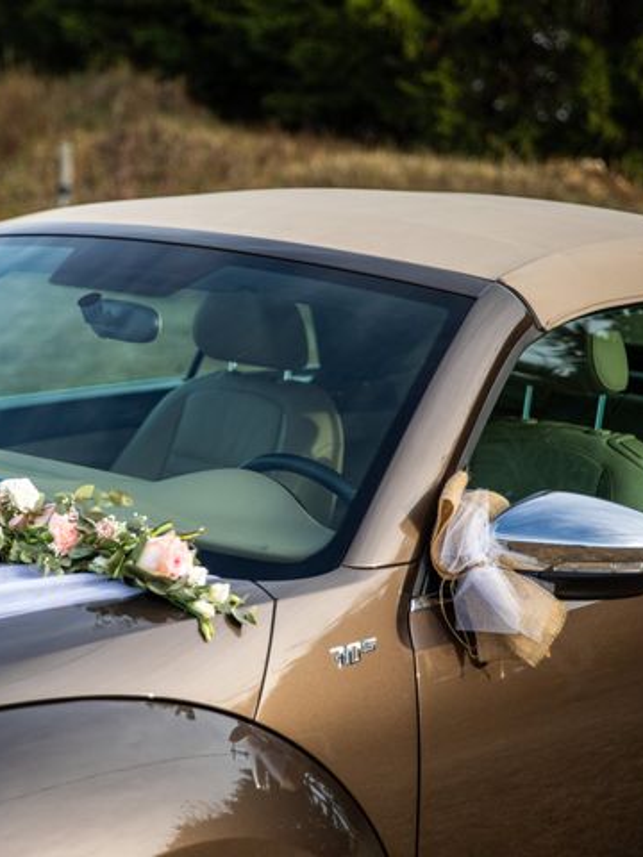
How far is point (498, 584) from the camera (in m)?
2.432
